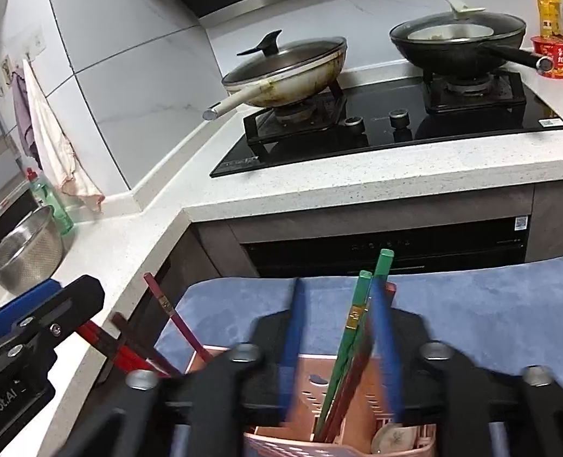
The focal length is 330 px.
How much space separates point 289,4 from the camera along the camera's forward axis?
0.865 m

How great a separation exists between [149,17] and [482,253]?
1.012 metres

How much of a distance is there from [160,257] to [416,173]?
48.4 centimetres

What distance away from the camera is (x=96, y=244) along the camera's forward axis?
2.337ft

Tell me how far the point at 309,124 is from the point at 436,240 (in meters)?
0.395

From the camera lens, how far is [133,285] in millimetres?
549

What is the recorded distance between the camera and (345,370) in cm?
20.1

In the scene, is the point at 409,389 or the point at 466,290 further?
the point at 466,290

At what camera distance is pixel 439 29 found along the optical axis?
661 mm

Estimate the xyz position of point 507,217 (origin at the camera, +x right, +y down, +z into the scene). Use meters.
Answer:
(0.396, -0.015, 0.498)

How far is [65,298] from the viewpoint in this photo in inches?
4.97

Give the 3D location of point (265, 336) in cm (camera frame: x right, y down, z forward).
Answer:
(-0.6, 3.3, 9.9)

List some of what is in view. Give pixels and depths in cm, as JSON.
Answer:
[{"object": "basket", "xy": [336, 446], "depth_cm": 16.8}]

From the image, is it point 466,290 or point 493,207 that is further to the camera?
point 493,207

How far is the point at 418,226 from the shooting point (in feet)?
1.851

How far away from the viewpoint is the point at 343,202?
562 mm

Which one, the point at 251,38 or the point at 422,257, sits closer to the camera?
the point at 422,257

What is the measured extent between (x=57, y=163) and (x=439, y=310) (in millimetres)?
807
